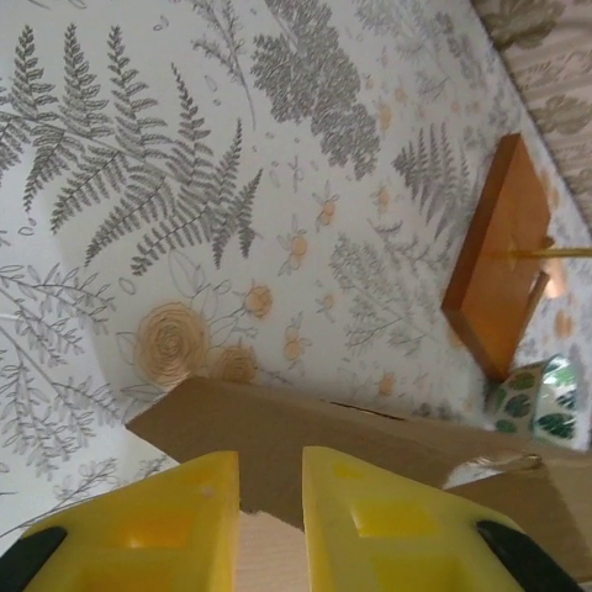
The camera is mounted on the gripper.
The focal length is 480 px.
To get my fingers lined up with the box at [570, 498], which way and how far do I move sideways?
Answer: Just about 99 mm right.
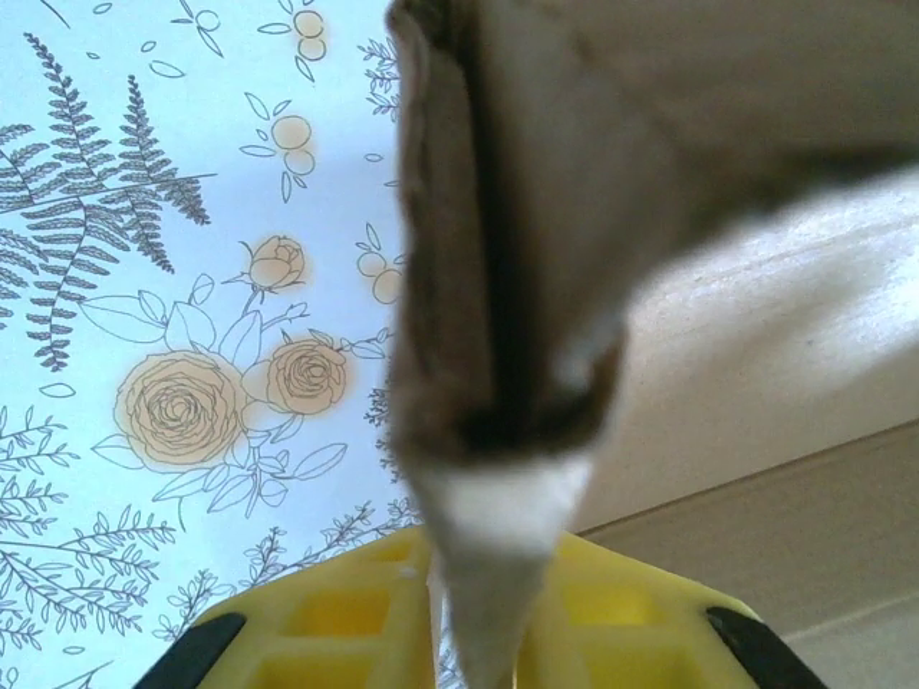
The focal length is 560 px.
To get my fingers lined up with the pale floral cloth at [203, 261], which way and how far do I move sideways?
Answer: Just about 88 mm left.
